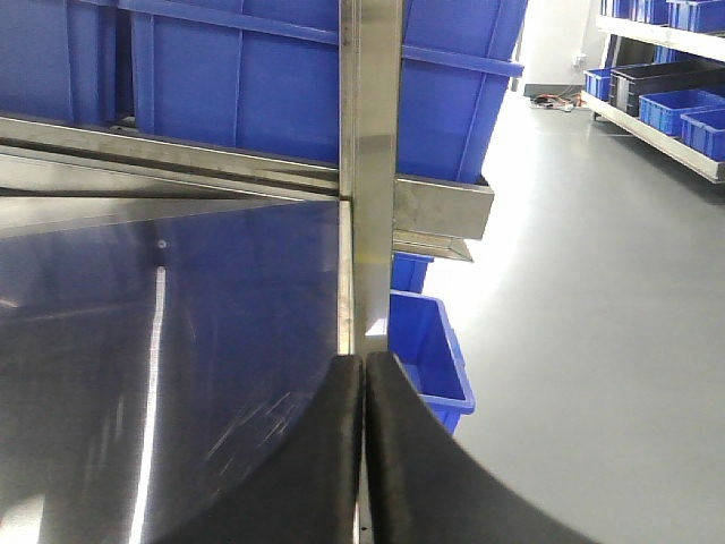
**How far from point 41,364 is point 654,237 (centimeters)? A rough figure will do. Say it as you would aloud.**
two hundred fifty-six centimetres

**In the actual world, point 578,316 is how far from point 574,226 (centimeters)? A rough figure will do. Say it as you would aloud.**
seventy-nine centimetres

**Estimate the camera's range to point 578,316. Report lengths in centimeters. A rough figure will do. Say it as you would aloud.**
one hundred eighty-seven centimetres

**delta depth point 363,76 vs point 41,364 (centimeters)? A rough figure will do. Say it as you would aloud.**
twenty-three centimetres

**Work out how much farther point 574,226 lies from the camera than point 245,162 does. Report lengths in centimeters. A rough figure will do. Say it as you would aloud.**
one hundred eighty-seven centimetres

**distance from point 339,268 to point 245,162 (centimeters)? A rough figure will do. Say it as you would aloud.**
twenty-five centimetres

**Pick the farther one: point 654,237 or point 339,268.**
point 654,237

